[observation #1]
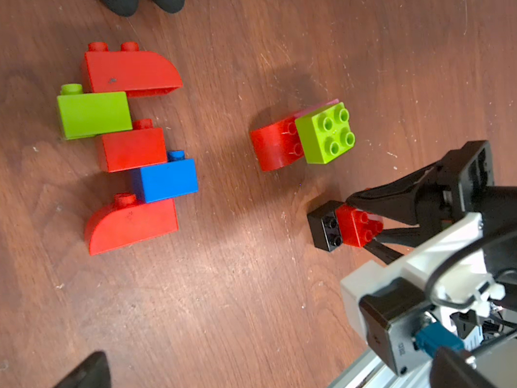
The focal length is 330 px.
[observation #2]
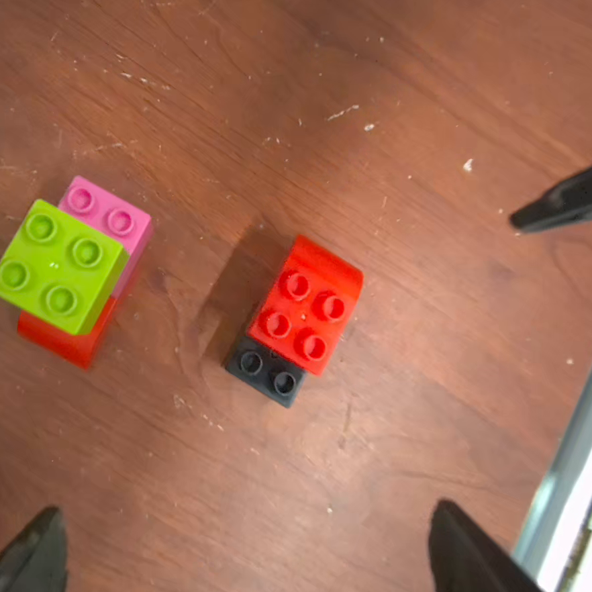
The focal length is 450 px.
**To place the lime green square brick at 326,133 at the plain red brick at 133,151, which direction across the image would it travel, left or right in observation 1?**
left

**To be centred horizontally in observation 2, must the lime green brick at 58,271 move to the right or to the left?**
right

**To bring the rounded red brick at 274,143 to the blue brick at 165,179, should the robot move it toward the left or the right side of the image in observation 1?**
left

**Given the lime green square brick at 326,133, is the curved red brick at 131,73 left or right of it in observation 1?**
left

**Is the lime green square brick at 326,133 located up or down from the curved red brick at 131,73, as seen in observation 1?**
down

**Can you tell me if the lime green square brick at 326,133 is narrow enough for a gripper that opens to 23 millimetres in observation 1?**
no

